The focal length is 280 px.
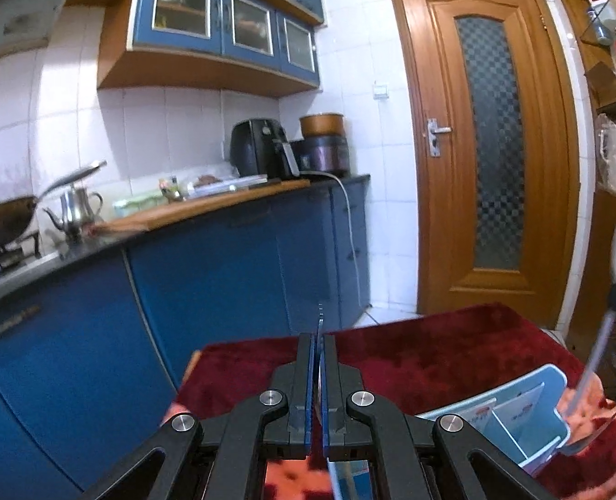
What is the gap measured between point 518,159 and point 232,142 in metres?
1.29

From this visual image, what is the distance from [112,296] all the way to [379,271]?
139.3cm

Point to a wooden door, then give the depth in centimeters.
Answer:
(491,147), 103.9 centimeters

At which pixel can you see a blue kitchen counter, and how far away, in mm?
[216,248], 675 mm

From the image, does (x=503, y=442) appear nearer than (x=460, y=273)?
Yes

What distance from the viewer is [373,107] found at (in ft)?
4.32

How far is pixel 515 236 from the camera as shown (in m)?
1.10

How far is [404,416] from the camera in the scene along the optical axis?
6.8 cm

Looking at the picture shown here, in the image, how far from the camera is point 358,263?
146.6 cm

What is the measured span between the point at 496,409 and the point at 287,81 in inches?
57.91

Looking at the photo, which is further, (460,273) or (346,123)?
(346,123)

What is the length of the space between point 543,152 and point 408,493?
1.47 metres

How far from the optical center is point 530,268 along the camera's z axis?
1092mm

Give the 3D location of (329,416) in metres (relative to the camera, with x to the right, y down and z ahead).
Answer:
(0.006, 0.047, 0.069)

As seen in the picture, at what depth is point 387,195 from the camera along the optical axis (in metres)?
1.44

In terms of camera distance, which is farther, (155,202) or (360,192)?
(360,192)

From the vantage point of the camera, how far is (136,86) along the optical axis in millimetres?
829

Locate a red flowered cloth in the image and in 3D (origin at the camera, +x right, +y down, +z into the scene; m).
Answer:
(440, 348), at (0.191, 0.141, 0.357)

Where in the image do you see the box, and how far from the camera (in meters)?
(516, 417), 0.160 meters

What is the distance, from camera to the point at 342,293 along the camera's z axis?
1328 mm

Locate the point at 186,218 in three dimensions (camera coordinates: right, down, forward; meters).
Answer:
(-0.271, -0.072, 0.590)
